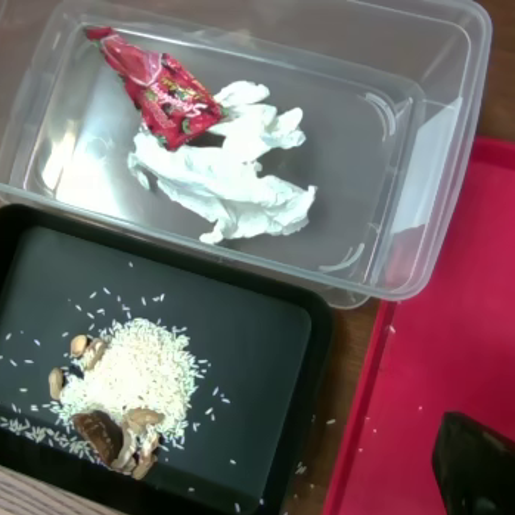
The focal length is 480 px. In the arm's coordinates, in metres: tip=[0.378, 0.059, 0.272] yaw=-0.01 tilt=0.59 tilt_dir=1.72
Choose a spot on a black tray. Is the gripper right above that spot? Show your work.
Black tray: at (256, 322)
Where the gripper would land: (243, 357)
Gap right in the picture: about 0.011 m
Gap up in the picture: about 0.026 m
Picture right, in the arm's axes = (cos(yaw), sin(yaw)) = (cos(-0.01), sin(-0.01)) = (1.000, -0.010)
Picture up, in the arm's axes = (-sin(yaw), cos(yaw)) = (0.010, 1.000)
Move = gap right * picture right + gap up * picture up = 0.011 * (1.000, -0.010) + 0.026 * (0.010, 1.000) = (0.011, 0.026) m
Target = tip + move = (0.378, 0.059) + (0.011, 0.026) = (0.389, 0.085) m
Distance to move = sqrt(0.011^2 + 0.026^2) = 0.028 m
Lined up (within 0.02 m)? 0.028 >= 0.02, so no
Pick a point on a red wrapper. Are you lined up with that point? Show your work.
Red wrapper: at (177, 105)
Where the gripper would land: (243, 357)
Gap right in the picture: about -0.048 m
Gap up in the picture: about 0.190 m
Picture right, in the arm's axes = (cos(yaw), sin(yaw)) = (cos(-0.01), sin(-0.01)) = (1.000, -0.010)
Picture up, in the arm's axes = (-sin(yaw), cos(yaw)) = (0.010, 1.000)
Move = gap right * picture right + gap up * picture up = -0.048 * (1.000, -0.010) + 0.190 * (0.010, 1.000) = (-0.046, 0.190) m
Target = tip + move = (0.378, 0.059) + (-0.046, 0.190) = (0.332, 0.249) m
Distance to move = sqrt((-0.046)^2 + 0.190^2) = 0.195 m
Lined up (within 0.02 m)? 0.195 >= 0.02, so no
